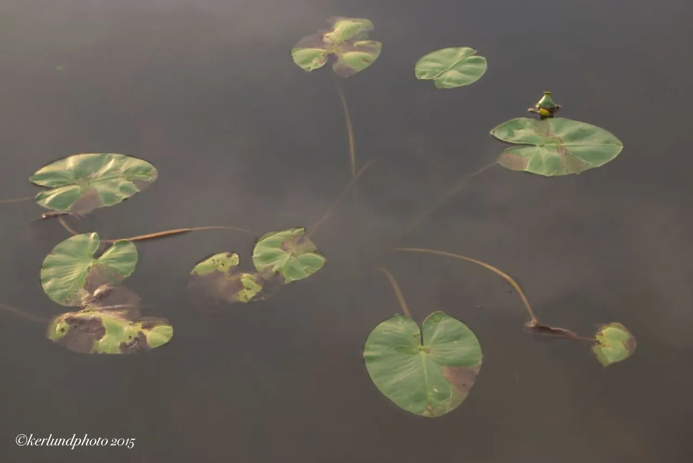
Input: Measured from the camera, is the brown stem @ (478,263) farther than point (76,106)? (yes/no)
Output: no
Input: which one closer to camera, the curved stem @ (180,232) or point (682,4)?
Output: the curved stem @ (180,232)
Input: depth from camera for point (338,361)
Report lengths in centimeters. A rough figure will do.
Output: about 150 centimeters
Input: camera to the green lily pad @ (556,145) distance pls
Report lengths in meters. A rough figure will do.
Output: about 1.77 meters
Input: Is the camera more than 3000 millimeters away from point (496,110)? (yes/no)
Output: no
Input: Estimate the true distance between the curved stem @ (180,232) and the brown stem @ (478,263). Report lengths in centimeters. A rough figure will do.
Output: about 62 centimeters
